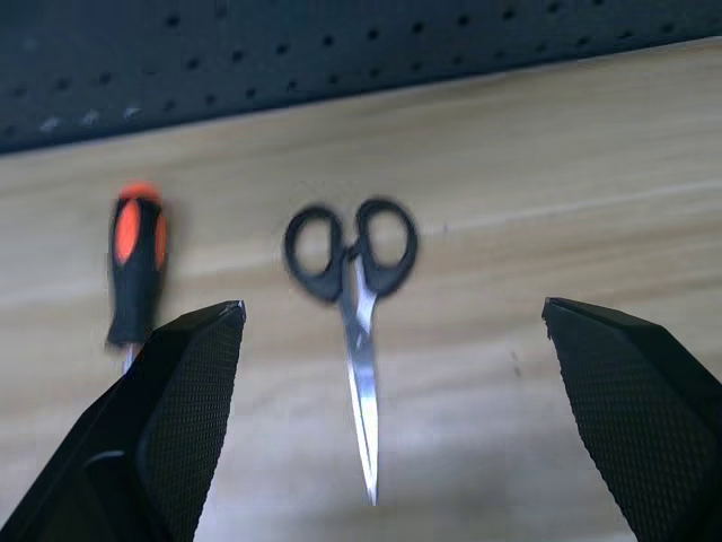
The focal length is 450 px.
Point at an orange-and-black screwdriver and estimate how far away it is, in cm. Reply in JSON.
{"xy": [137, 265], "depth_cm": 22.0}
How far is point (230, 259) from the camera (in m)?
0.235
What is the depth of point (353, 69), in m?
0.252
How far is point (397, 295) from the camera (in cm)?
21.8
